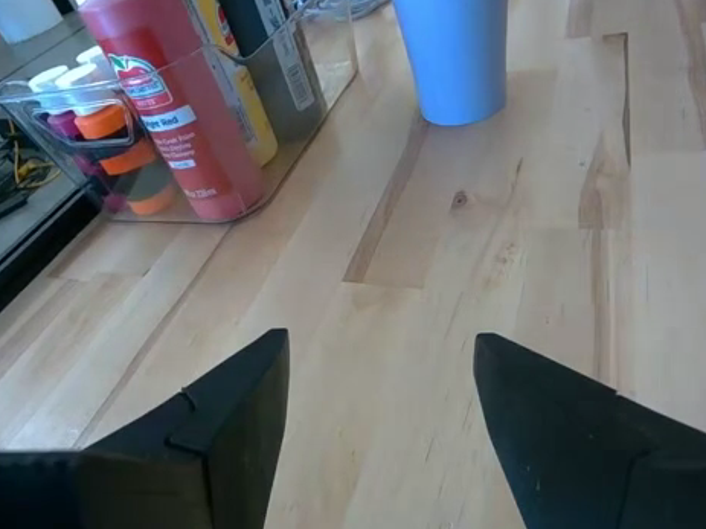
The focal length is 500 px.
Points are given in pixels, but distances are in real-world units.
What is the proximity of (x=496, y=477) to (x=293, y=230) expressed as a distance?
0.591ft

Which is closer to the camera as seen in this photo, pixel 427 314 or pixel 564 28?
pixel 427 314

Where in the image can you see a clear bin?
(302, 78)

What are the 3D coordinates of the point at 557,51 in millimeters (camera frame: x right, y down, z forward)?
(154, -161, 376)

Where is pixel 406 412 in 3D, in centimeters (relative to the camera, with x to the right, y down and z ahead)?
(2.1, 5.8, 19.5)

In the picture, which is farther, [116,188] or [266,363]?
[116,188]

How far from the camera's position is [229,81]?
29.4 centimetres

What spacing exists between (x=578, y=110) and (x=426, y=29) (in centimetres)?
10.8

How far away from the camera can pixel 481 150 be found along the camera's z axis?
1.013 ft

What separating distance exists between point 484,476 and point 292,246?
16.6cm

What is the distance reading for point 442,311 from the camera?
0.741 ft

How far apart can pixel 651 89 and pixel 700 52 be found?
0.052 metres

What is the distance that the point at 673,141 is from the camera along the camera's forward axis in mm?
269

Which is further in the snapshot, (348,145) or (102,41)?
(348,145)

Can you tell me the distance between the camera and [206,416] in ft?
0.219

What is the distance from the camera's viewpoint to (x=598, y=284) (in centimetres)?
21.5

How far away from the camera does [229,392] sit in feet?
0.245

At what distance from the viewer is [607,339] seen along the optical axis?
196 mm
